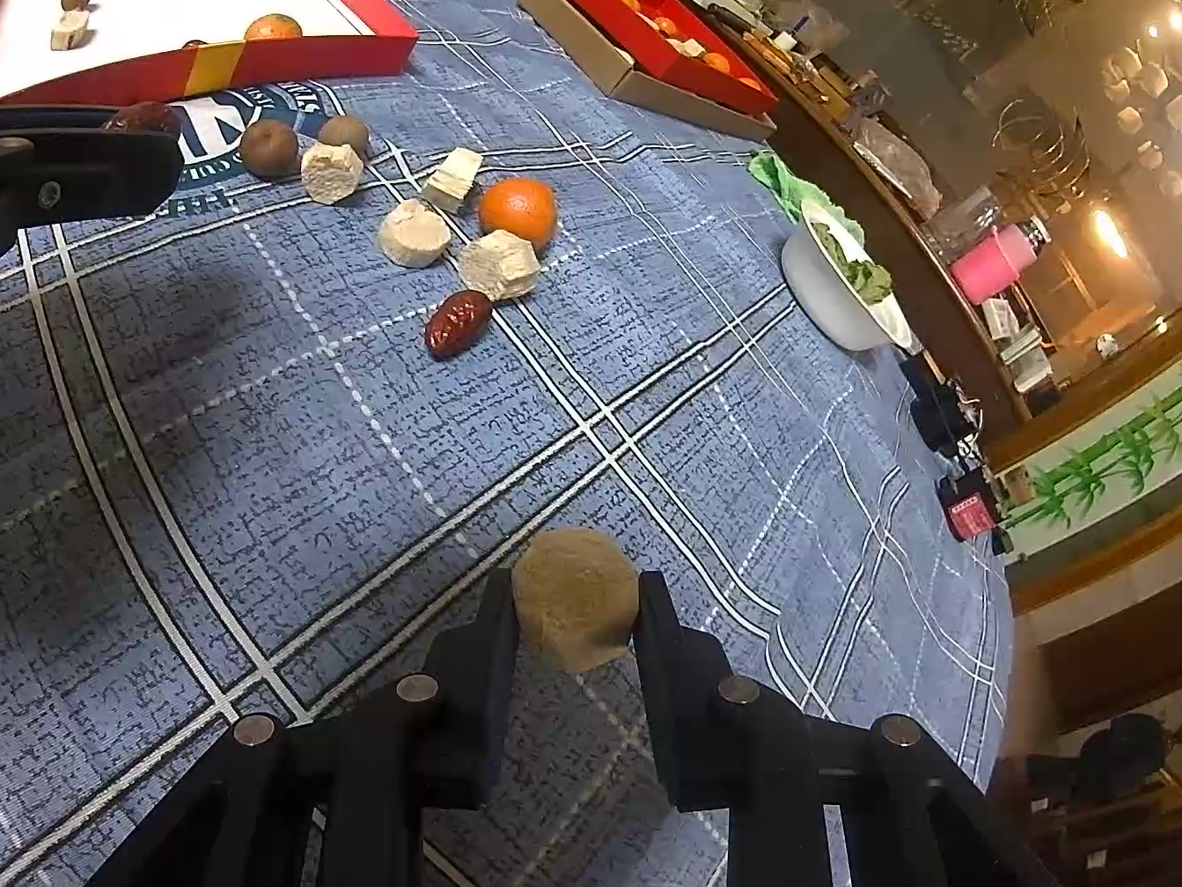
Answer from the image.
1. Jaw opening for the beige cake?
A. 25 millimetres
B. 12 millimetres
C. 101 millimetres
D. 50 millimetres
A. 25 millimetres
